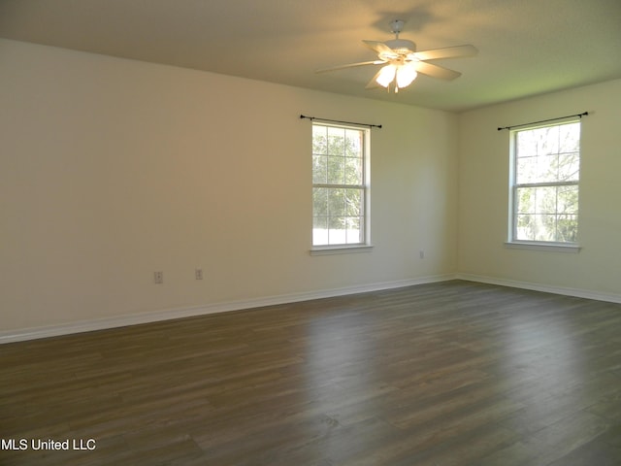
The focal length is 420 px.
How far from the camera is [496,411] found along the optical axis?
89.0 inches

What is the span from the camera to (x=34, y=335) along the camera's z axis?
3.63 meters

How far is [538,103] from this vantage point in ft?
18.1

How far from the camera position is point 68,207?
3.77 metres

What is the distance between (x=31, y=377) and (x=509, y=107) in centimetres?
618

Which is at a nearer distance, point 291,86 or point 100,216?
point 100,216

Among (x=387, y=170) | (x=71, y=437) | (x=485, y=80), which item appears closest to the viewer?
(x=71, y=437)

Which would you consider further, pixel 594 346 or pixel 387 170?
pixel 387 170

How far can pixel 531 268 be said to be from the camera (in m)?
5.73

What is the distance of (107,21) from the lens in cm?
321

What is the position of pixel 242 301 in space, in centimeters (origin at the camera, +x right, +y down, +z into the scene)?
(-77, 77, 470)

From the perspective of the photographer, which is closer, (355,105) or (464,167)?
(355,105)

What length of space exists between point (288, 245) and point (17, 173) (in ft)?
8.94

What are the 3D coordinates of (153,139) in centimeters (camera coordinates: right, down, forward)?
(-155, -93, 414)

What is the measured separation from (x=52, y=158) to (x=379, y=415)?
3.43 m

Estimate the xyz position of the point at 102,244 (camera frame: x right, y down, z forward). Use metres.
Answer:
(-1.95, 0.10, 3.92)

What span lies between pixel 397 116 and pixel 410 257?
6.66 ft

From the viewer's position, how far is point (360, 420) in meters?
2.17

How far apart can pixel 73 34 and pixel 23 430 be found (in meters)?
2.97

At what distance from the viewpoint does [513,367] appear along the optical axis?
290cm

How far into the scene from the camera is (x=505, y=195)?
5.97 meters

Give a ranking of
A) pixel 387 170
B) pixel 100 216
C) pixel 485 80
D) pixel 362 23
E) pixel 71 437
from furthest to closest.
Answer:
pixel 387 170 > pixel 485 80 > pixel 100 216 > pixel 362 23 > pixel 71 437

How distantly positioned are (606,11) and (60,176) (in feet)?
15.0
